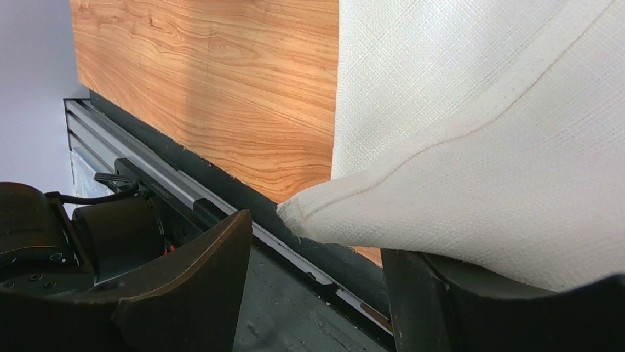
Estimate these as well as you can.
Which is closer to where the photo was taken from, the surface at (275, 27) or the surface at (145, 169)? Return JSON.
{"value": "surface at (275, 27)"}

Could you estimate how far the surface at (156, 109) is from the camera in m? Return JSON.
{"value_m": 0.304}

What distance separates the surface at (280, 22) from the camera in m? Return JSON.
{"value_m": 0.186}

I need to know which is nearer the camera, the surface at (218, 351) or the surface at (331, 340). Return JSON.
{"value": "surface at (218, 351)"}

